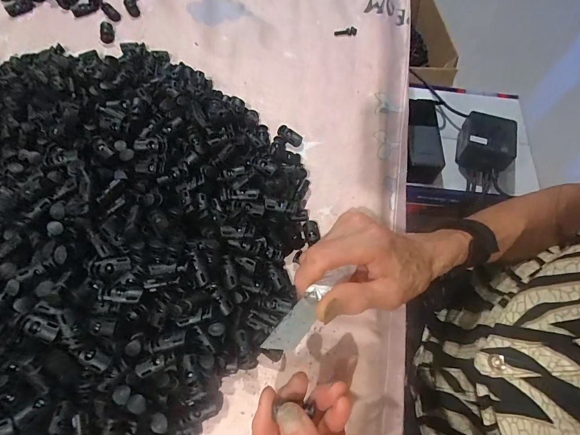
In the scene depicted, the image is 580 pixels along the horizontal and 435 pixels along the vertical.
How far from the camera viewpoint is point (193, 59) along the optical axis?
426 mm

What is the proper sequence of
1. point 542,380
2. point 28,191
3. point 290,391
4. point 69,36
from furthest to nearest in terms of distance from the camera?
point 69,36
point 28,191
point 542,380
point 290,391

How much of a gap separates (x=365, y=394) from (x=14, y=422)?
0.765 feet

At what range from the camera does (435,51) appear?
1117 mm

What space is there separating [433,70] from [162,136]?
2.832 feet

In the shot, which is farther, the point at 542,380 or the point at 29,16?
the point at 29,16

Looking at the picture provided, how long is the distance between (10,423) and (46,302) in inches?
2.88

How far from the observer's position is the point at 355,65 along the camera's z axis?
425 millimetres

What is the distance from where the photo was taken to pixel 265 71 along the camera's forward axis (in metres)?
0.420

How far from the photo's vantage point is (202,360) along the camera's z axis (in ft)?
0.823

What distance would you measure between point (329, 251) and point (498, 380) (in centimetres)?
17.8

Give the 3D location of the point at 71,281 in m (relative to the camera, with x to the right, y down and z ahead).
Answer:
(-0.151, 0.044, 0.254)

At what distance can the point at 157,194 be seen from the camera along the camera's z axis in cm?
29.0

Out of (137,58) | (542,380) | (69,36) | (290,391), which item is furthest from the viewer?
(69,36)

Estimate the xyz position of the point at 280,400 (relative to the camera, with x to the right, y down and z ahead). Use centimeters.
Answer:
(-0.5, 11.8, 22.5)

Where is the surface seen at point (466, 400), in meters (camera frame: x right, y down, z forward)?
(0.167, 0.172, 0.316)

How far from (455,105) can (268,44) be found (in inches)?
15.24

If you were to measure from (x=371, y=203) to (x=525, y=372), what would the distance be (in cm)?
18.9

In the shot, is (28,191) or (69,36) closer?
(28,191)

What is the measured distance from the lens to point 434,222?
591mm

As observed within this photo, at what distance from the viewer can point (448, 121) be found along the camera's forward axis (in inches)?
23.08

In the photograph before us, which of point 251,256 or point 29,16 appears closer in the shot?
point 251,256

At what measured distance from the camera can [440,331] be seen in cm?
38.9
